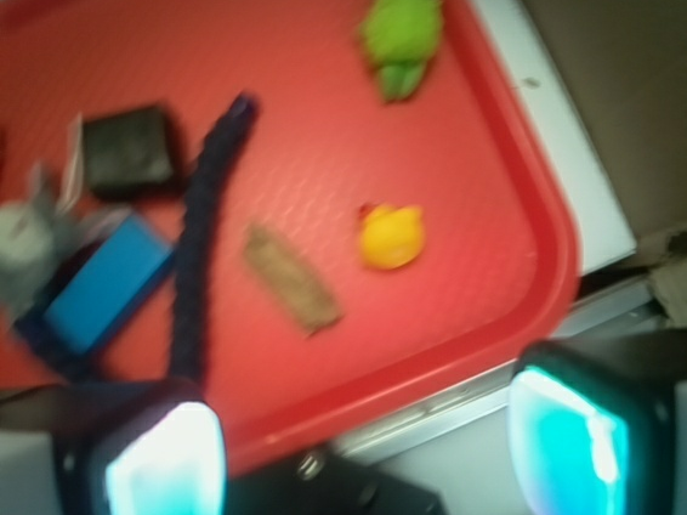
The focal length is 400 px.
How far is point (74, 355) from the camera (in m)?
0.187
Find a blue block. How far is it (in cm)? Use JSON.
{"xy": [107, 282], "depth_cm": 19.5}
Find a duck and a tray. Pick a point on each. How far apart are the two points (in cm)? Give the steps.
Duck: pixel (391, 237), depth ~ 21.0 cm
Tray: pixel (534, 182), depth ~ 22.0 cm
Offset in the image plane ~ 8.6 cm
Depth offset = 22.0 - 21.0 = 1.0 cm
Total distance = sqrt(offset in the image plane**2 + depth offset**2) = sqrt(8.6**2 + 1.0**2) = 8.7 cm
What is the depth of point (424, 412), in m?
0.210
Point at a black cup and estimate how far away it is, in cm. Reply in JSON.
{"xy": [128, 148], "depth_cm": 19.5}
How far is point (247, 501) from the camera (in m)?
0.182
